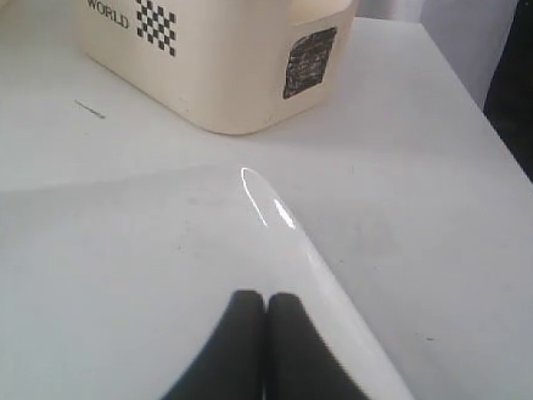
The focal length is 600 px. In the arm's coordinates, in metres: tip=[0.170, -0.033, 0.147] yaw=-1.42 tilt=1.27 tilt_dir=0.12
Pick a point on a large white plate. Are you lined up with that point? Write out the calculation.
Large white plate: at (61, 306)
Going straight down, the gripper lands: below the image
Error right in the image ≈ -0.090 m
Error up in the image ≈ 0.135 m
Image right, in the arm's axes = (cos(yaw), sin(yaw)) = (cos(-1.42), sin(-1.42)) = (0.150, -0.989)
Image up, in the arm's axes = (-sin(yaw), cos(yaw)) = (0.989, 0.150)
Move = error right × image right + error up × image up = -0.090 × (0.150, -0.989) + 0.135 × (0.989, 0.150) = (0.120, 0.109) m
Target = tip + move = (0.170, -0.033) + (0.120, 0.109) = (0.290, 0.076) m
Distance to move = √(0.120² + 0.109²) = 0.162 m
Lined up (within 0.02 m)? 0.162 ≥ 0.02, so no
